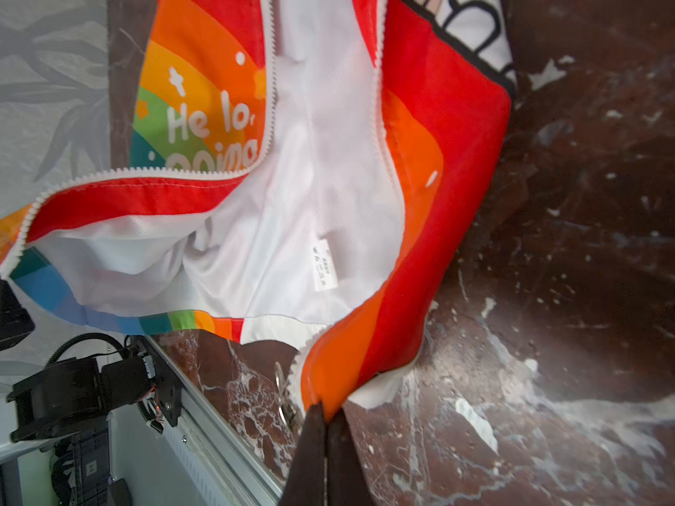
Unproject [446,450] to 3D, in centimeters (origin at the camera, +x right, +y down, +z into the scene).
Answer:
(6.1, 10.4, 16.4)

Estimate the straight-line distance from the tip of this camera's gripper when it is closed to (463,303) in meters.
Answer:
0.097

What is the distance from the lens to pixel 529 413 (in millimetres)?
138

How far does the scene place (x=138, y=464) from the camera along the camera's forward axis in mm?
555

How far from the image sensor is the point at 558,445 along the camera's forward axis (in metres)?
0.132

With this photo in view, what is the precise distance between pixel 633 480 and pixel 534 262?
8.7 centimetres

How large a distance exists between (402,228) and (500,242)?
4.9cm

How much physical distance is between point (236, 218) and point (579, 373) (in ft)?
0.817

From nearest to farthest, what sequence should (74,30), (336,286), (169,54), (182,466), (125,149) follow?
(336,286)
(169,54)
(182,466)
(125,149)
(74,30)

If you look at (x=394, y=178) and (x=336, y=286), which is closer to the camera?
(x=394, y=178)

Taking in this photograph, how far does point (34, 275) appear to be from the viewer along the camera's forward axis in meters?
0.190

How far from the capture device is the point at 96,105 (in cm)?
56.8

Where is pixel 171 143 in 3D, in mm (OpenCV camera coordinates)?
(-143, -87, 237)

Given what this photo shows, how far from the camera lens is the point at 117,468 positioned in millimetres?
674

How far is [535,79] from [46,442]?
589 mm

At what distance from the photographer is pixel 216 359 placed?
1.068ft

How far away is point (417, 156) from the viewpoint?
153 millimetres

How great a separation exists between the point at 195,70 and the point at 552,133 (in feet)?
0.799

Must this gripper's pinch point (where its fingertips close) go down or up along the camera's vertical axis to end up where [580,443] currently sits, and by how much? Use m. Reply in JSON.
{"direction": "down", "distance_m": 0.026}

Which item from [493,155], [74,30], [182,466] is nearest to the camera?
[493,155]

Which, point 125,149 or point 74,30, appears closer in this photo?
point 125,149

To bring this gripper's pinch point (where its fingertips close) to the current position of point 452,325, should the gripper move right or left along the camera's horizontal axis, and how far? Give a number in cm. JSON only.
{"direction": "right", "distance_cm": 6.8}

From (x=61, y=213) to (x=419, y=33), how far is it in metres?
0.226

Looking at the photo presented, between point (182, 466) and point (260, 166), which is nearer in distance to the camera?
point (260, 166)

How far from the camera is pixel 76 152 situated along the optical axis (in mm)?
558

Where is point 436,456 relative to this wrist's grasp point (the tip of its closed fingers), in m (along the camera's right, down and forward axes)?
(0.064, 0.060, 0.074)

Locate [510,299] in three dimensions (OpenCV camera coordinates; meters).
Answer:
(0.082, 0.021, 0.140)
